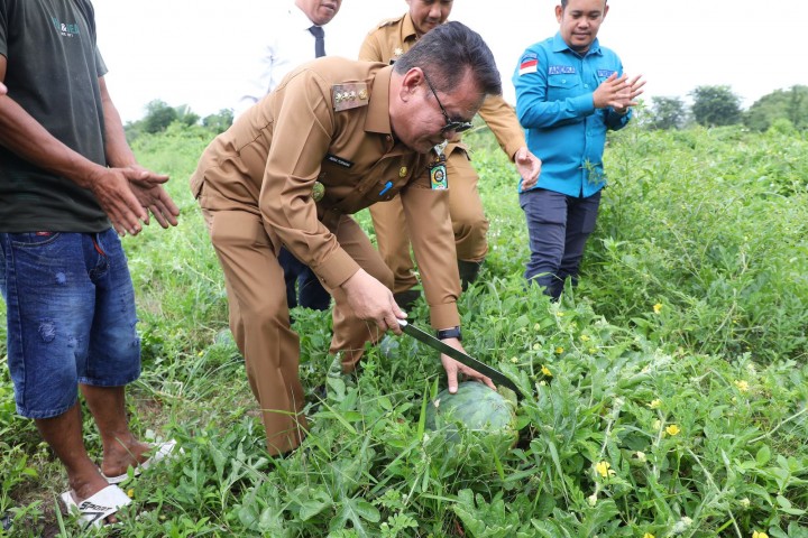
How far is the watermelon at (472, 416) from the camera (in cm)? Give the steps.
Endpoints: (425, 415), (515, 415)
Real size ≈ 32.7 cm
Apparent size = 515 - 425 = 90 px
Focal length ≈ 640 px
Distance from the camera = focal length · real size / apparent size = 640 · 32.7 / 90 = 232.5 cm
